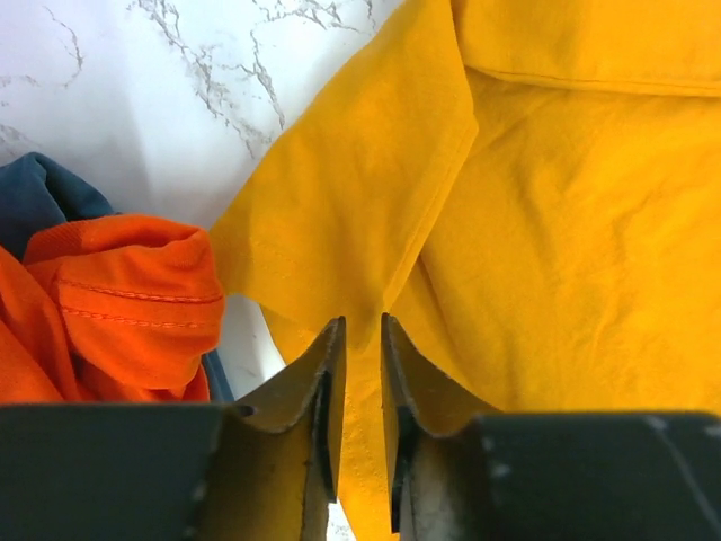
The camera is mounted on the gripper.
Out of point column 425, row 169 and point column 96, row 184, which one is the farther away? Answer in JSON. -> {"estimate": "point column 96, row 184"}
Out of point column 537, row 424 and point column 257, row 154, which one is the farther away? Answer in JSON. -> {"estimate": "point column 257, row 154"}
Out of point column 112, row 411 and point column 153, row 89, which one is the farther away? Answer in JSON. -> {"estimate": "point column 153, row 89"}
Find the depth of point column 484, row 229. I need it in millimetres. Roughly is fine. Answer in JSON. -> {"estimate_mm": 174}
